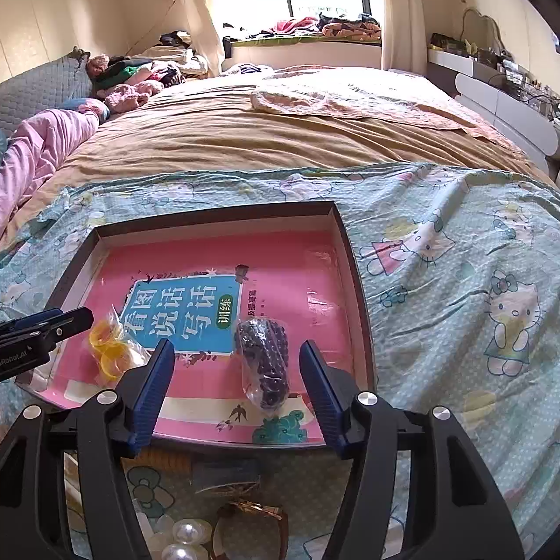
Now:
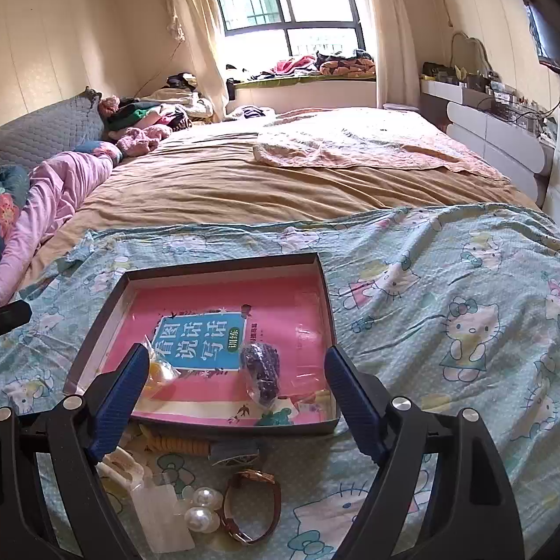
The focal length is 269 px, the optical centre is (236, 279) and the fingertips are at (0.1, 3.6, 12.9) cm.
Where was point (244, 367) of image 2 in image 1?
[240, 352]
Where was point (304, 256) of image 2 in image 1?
[315, 205]
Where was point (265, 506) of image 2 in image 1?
[268, 540]
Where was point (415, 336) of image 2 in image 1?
[457, 316]
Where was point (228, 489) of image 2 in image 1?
[219, 521]
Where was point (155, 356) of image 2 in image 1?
[122, 333]
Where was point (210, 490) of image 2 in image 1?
[194, 523]
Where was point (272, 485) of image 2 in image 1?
[277, 520]
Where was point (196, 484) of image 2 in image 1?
[176, 510]
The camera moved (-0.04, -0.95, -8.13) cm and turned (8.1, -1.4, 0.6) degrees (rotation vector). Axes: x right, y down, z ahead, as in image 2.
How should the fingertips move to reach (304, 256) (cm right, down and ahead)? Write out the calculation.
In image 1: (315, 205)
Lens distortion: too large to triangulate
Depth by eye ≈ 35.3 cm
Right of the camera ≈ 9.1 cm
Down from the camera ≈ -3.0 cm
From the fingertips = (right, down, depth) - fingertips = (9.1, -3.0, 35.3) - (0.1, 3.6, 12.9) = (9.0, -6.6, 22.4) cm
Between the fingers? no
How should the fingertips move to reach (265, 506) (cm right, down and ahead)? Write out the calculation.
In image 1: (268, 540)
Lens distortion: too large to triangulate
Depth by eye ≈ 16.6 cm
Right of the camera ≈ 2.5 cm
Down from the camera ≈ 19.3 cm
From the fingertips = (right, down, depth) - fingertips = (2.5, 19.3, 16.6) - (0.1, 3.6, 12.9) = (2.4, 15.7, 3.7) cm
Between the fingers? no
